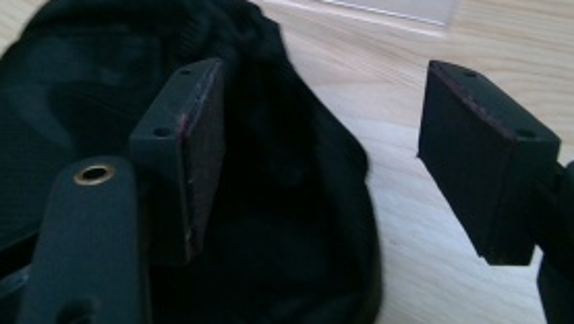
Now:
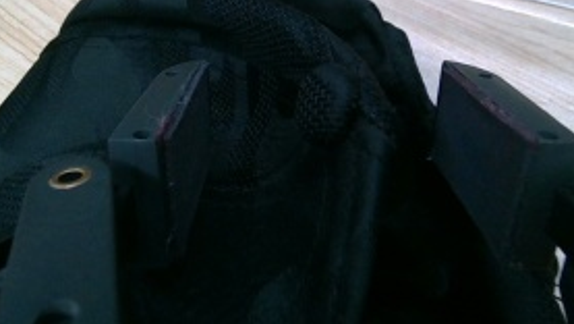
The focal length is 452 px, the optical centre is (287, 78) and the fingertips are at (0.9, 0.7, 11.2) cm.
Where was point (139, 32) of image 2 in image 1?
[83, 30]
